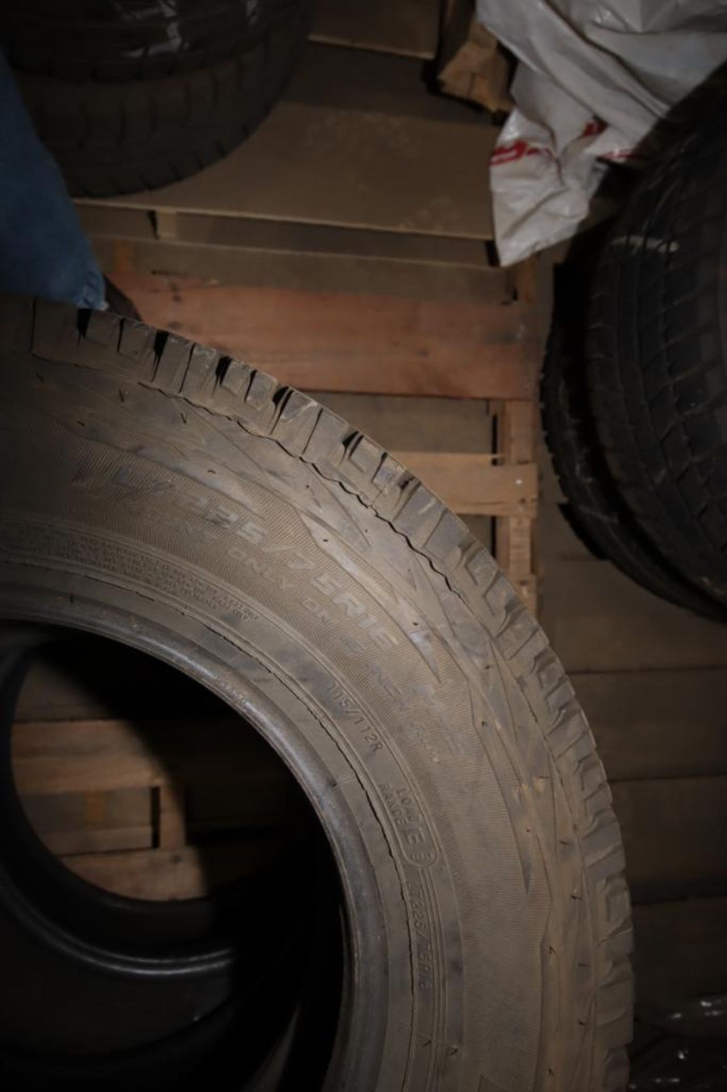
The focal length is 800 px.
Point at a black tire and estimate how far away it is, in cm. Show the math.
Location: (589, 462)
Endpoints: (557, 272), (688, 609)
Size in pixels = √((688 − 557)² + (609 − 272)²) = 362 px
Physical size ≈ 44.2 cm
Distance = focal length × physical size ÷ size in pixels = 800 × 44.2 ÷ 362 = 97.7 cm
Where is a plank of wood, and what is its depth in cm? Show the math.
Location: (349, 335)
Endpoints: (120, 286), (536, 365)
Size in pixels = √((536 − 120)² + (365 − 286)²) = 423 px
Physical size ≈ 50.8 cm
Distance = focal length × physical size ÷ size in pixels = 800 × 50.8 ÷ 423 = 96.1 cm
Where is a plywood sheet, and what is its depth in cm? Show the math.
Location: (345, 174)
Endpoints: (106, 203), (486, 170)
Size in pixels = √((486 − 106)² + (203 − 170)²) = 381 px
Physical size ≈ 46.3 cm
Distance = focal length × physical size ÷ size in pixels = 800 × 46.3 ÷ 381 = 97.2 cm
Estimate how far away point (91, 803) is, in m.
0.969
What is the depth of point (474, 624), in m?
0.586
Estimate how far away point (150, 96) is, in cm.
78.6
